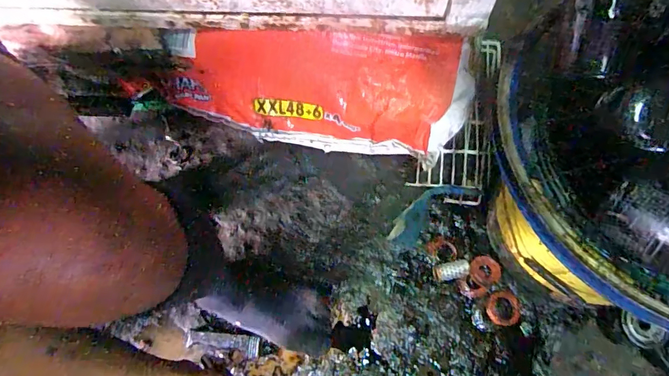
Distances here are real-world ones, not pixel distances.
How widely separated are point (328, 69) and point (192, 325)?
44.3 centimetres

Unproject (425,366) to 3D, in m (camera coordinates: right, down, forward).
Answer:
(0.139, 0.273, 0.660)

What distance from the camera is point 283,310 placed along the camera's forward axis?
613 millimetres

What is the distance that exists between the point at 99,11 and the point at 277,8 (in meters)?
0.232

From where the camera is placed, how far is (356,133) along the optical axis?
622 millimetres

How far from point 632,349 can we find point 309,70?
628 millimetres

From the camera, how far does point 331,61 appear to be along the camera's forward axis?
22.73 inches

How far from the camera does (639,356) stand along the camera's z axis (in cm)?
63.9

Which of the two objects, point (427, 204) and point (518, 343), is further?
point (427, 204)

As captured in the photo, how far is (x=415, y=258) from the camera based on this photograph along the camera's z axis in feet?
2.350

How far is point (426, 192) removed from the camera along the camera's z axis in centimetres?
74.4

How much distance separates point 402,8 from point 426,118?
0.461 feet

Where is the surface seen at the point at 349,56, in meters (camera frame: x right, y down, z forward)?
(0.020, -0.175, 0.573)

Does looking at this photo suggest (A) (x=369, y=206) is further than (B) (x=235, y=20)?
Yes

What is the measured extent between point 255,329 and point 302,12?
0.436 metres

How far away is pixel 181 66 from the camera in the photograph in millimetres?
595

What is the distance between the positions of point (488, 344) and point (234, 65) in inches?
21.96

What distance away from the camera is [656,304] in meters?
0.353

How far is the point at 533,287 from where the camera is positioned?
2.235 ft

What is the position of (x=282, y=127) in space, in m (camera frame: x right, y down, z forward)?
(-0.077, -0.090, 0.638)

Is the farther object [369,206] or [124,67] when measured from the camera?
[369,206]
